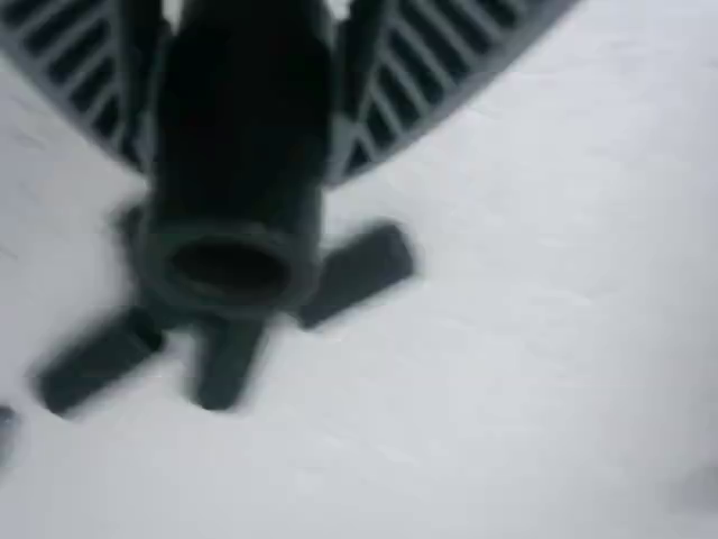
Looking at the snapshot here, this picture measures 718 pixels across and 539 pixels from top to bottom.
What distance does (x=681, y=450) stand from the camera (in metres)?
0.210

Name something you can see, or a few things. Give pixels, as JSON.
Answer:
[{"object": "black sleeve", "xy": [233, 240]}]

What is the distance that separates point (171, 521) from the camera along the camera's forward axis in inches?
9.38

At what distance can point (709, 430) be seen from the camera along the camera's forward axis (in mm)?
212

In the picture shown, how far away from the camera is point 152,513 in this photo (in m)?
0.242

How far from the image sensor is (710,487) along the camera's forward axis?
20.0cm

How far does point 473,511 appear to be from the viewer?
0.704 feet
